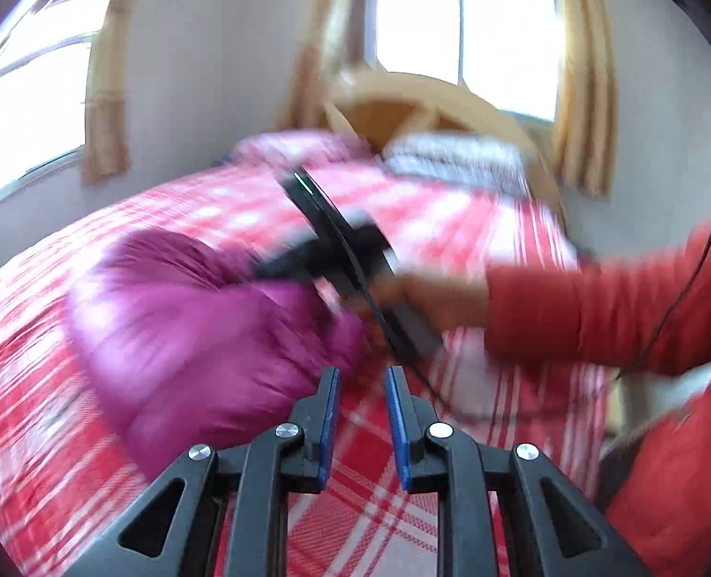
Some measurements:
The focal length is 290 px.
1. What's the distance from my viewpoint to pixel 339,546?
About 126mm.
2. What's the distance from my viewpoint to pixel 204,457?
About 61mm.
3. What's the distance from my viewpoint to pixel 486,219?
About 687mm.
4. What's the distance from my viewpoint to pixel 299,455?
About 69mm.
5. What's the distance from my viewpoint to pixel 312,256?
About 248mm.
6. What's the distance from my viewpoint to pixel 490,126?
About 1037mm.
